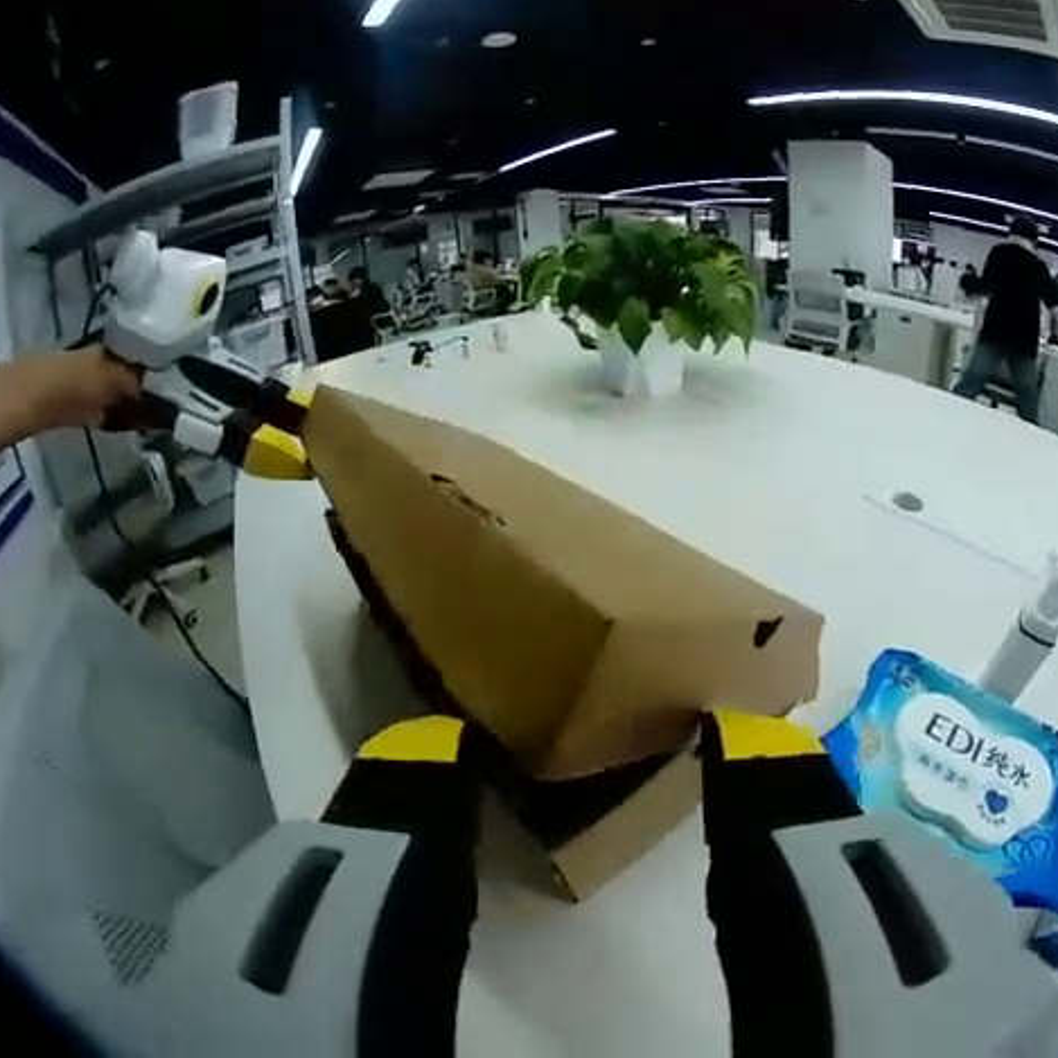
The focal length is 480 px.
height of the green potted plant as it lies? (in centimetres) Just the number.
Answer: 25.6
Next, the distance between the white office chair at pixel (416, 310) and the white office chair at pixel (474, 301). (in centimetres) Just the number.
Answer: 85.2
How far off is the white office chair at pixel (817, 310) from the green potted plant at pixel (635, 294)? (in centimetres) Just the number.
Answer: 290.8
